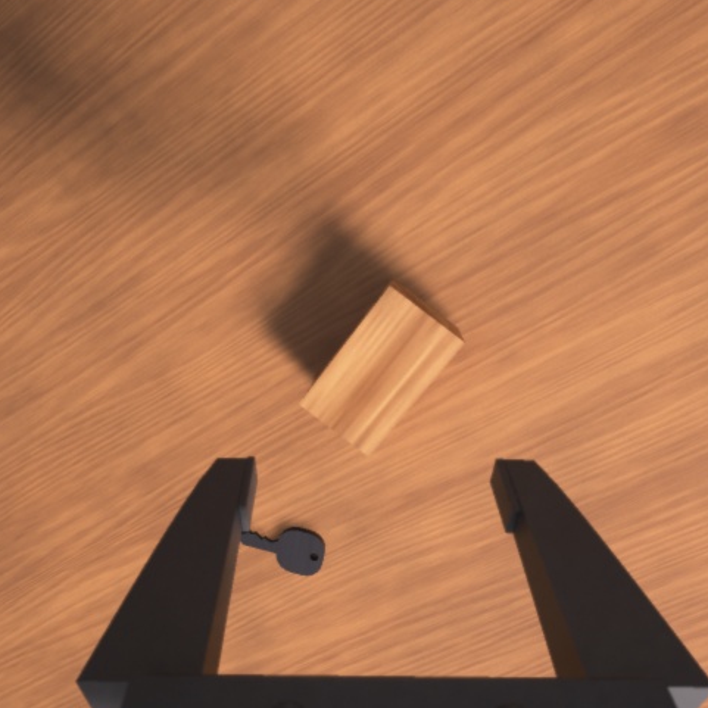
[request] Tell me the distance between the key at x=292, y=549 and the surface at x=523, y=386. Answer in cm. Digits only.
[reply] 12.3
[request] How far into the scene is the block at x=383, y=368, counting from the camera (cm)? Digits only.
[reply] 18.3
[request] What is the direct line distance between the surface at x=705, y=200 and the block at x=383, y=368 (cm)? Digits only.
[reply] 12.6
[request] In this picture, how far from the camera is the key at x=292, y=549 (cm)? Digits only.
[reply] 23.2
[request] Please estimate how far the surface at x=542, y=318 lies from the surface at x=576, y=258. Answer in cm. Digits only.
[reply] 2.5
